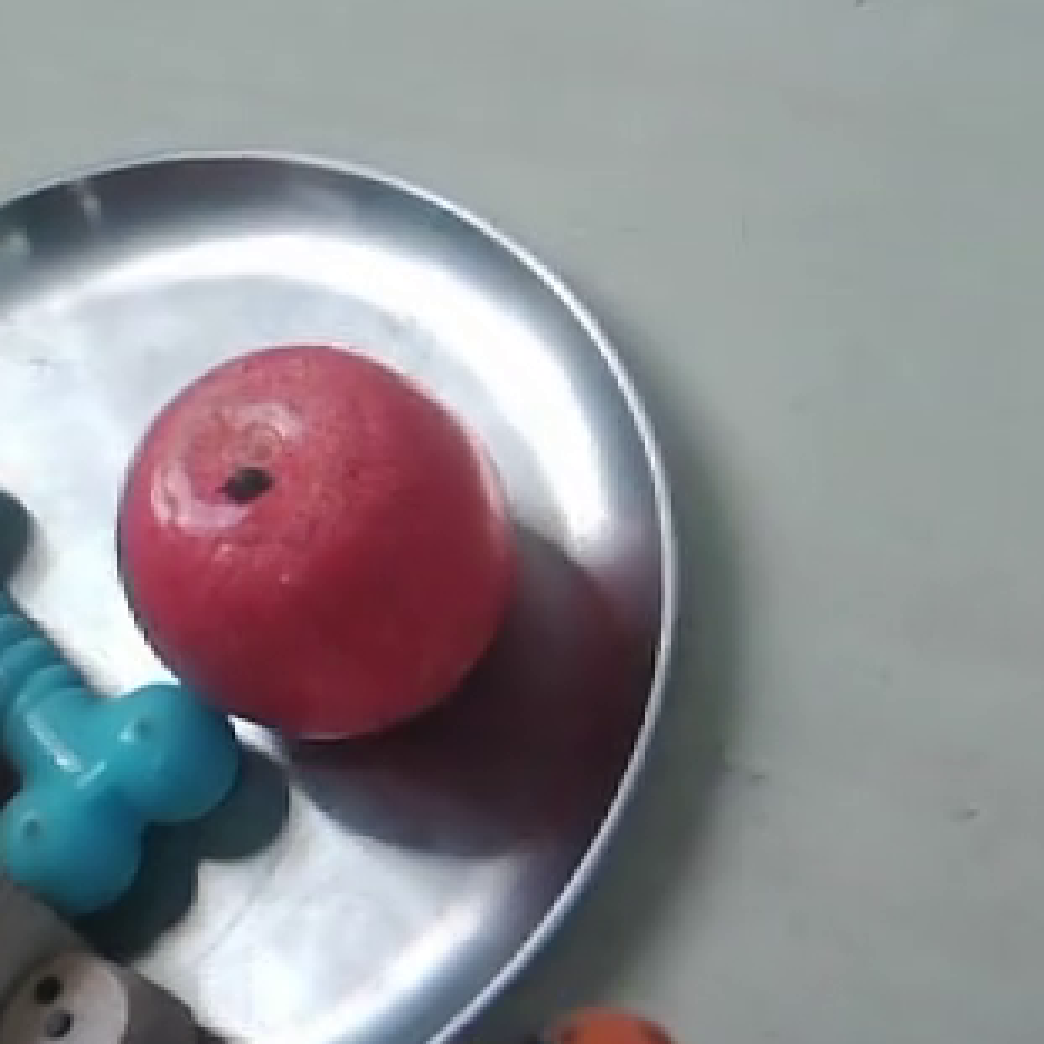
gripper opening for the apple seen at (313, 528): 82 millimeters
